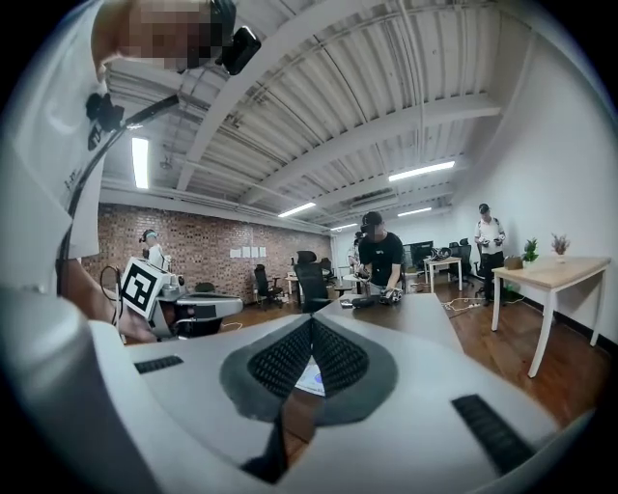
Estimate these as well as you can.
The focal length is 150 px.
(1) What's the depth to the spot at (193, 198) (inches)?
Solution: 108.2 inches
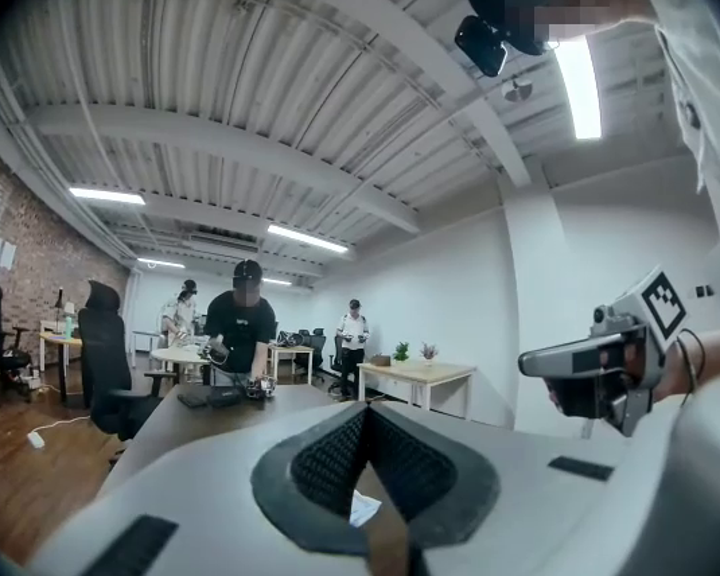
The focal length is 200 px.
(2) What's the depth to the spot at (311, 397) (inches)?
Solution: 39.0 inches
